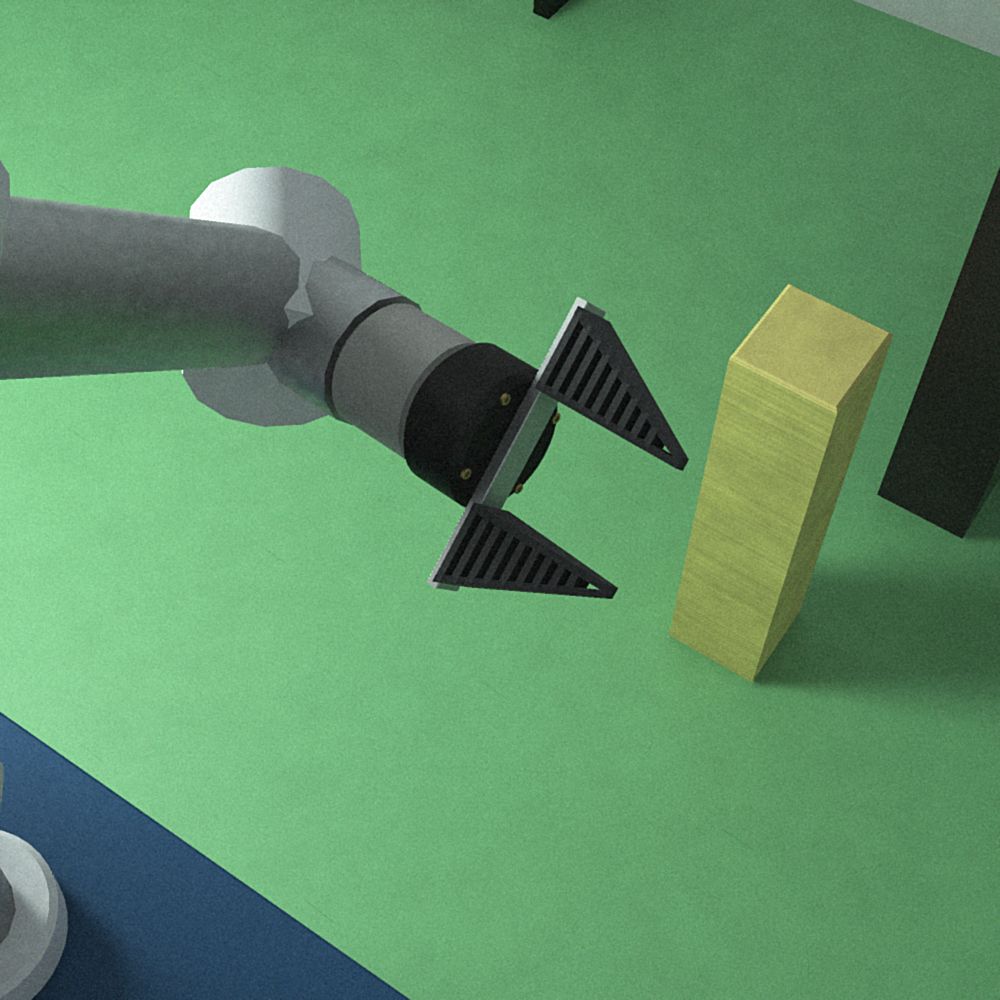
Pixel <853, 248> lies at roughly 7.5 ft from the camera.
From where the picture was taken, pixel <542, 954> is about 5.5 ft away.
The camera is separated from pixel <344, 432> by 6.8 ft.
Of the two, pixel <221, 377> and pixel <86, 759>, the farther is pixel <86, 759>.
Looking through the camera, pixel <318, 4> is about 8.5 ft away.
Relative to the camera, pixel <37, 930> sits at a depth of 2.8 ft.
